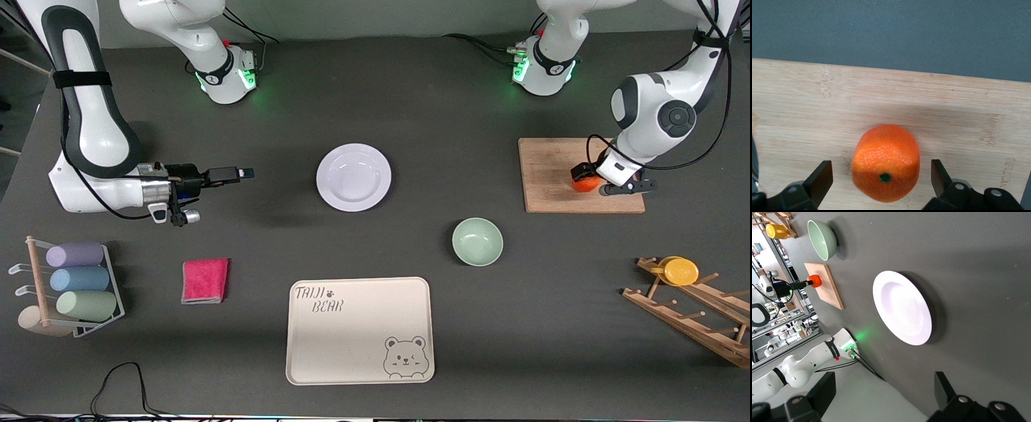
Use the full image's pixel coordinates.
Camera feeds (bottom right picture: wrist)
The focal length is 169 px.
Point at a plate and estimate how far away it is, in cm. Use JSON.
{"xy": [902, 308], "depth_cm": 48.0}
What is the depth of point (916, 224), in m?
0.334
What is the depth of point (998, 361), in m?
0.339
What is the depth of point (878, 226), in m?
0.414
